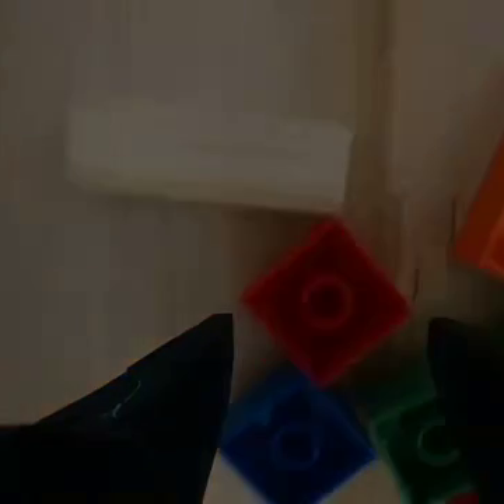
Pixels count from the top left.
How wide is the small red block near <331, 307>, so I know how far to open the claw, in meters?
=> It measures about 0.03 meters.
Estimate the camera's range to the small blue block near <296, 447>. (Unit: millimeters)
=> Looks like 122 millimeters.
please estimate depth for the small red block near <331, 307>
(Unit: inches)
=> I'd say 5 inches.
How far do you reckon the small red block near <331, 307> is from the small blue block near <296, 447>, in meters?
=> Somewhere around 0.04 meters.
